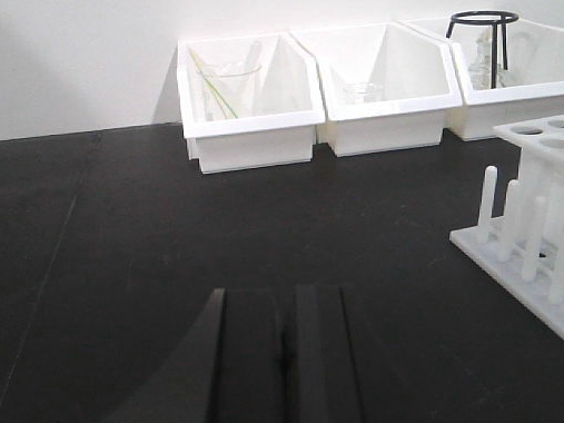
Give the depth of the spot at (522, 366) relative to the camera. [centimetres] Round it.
35 cm
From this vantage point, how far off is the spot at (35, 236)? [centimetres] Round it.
53 cm
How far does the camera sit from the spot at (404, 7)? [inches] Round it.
32 in
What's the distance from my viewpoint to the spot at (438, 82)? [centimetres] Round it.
65 cm
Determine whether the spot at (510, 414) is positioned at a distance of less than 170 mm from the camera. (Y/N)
N
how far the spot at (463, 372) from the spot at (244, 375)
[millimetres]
292 mm
